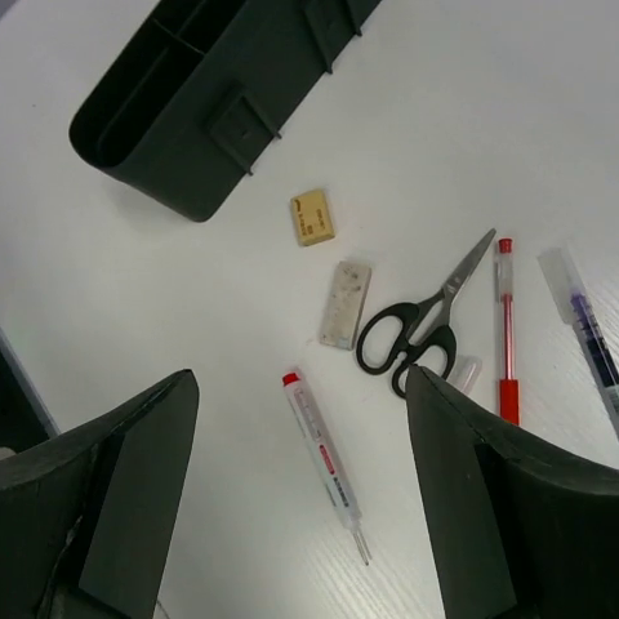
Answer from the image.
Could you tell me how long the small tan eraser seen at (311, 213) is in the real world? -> roughly 3.4 cm
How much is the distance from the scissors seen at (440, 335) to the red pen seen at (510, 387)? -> roughly 4.9 cm
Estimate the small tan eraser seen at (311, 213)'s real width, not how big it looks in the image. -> roughly 2.3 cm
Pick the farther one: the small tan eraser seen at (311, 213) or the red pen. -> the small tan eraser
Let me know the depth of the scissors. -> roughly 30.6 cm
